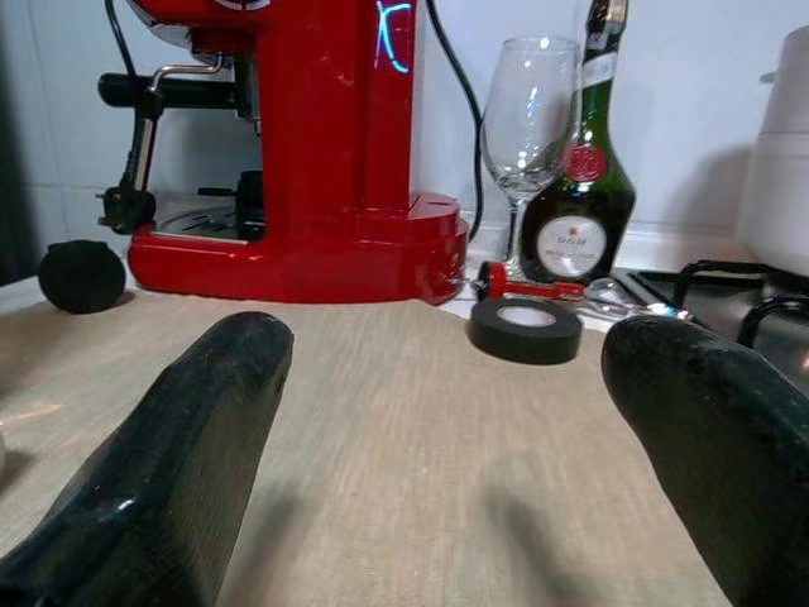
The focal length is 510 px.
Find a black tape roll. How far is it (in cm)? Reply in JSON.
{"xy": [526, 329], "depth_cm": 29.2}
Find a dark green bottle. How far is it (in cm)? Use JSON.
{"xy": [582, 189], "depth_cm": 40.8}
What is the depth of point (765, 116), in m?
0.38
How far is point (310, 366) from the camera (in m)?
0.26
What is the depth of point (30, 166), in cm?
60.4
